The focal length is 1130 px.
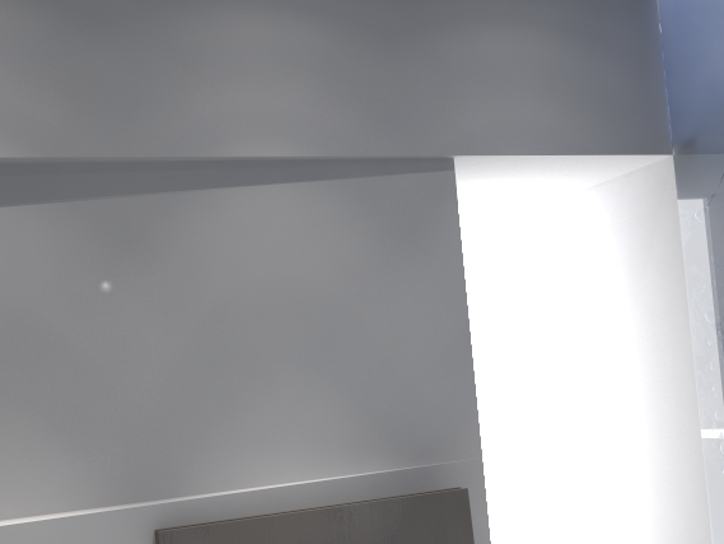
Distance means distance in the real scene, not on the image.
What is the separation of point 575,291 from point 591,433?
675 mm

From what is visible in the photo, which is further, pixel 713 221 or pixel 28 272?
pixel 713 221

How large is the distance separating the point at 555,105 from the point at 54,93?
1.80m

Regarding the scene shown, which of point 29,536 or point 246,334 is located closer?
point 29,536

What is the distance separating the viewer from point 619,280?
16.1 ft

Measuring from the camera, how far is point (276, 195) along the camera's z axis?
393cm

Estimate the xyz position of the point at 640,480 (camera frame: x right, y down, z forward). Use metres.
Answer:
(1.21, 0.91, 4.79)

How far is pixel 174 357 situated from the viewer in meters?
3.75

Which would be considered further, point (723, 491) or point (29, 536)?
point (723, 491)

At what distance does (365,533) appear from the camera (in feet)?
11.9

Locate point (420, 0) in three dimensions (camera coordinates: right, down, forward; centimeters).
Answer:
(22, -98, 415)

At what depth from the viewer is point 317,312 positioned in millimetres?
3919

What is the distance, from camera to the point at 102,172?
3.76 meters

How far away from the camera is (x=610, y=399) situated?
5.01 m

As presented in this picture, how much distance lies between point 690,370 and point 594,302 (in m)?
0.78

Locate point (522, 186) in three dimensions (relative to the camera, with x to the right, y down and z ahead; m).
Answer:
(0.70, -0.37, 4.92)

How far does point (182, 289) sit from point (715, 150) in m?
2.01

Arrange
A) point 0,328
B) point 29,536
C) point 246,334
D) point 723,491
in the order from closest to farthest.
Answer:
point 29,536 → point 0,328 → point 246,334 → point 723,491

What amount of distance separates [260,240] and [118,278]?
19.0 inches

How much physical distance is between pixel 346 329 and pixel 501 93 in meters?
1.07

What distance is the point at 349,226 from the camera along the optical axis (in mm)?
3993

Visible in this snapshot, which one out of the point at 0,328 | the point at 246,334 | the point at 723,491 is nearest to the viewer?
the point at 0,328

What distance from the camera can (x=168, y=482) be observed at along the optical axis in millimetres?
3693
